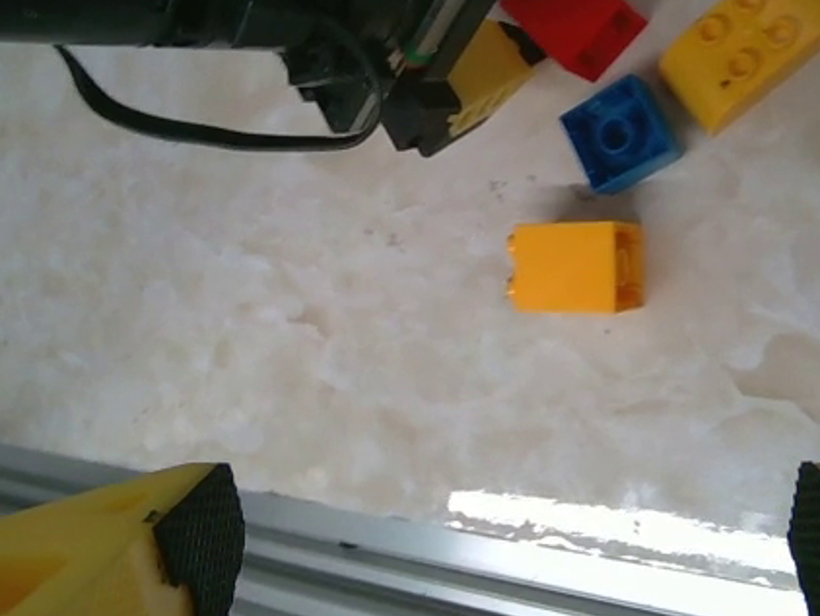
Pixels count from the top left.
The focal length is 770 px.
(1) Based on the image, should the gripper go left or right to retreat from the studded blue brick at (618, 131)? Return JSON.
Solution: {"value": "left"}
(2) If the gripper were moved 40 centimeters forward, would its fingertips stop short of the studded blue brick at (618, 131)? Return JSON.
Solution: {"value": false}
